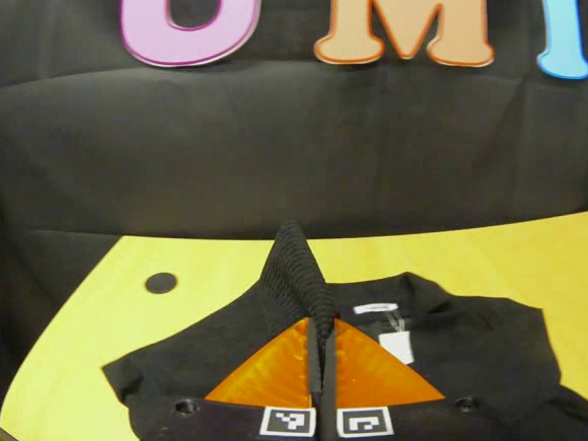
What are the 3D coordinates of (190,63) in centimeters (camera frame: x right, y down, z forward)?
(-17.8, -28.2, 44.7)

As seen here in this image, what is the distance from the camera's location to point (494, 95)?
441 millimetres

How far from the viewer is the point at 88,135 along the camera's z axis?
1.643ft

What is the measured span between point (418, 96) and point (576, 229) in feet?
1.553

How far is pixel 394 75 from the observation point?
0.441 m

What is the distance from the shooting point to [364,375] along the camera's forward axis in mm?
102

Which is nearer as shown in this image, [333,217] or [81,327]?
[81,327]

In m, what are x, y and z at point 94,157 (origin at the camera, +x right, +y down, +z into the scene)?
(-0.385, -0.118, 0.521)

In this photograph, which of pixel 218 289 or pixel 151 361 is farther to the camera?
pixel 218 289

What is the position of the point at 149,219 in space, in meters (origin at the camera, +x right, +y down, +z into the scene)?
(-0.282, 0.006, 0.584)

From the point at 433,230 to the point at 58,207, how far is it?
0.788 meters

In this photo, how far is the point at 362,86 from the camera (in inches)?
17.90

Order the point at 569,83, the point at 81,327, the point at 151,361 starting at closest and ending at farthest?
the point at 151,361 → the point at 81,327 → the point at 569,83

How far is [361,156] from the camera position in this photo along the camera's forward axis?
1.700 ft

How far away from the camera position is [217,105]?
483 mm

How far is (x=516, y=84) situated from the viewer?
425mm

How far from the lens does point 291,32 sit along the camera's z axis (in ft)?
1.368

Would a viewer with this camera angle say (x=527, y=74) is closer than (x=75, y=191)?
Yes

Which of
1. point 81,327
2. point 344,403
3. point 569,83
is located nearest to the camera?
point 344,403

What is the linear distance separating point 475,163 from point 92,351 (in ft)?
2.251

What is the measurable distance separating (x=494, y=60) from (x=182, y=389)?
2.236 ft

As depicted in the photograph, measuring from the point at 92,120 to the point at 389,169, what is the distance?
0.558 m

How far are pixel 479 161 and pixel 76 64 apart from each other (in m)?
0.795
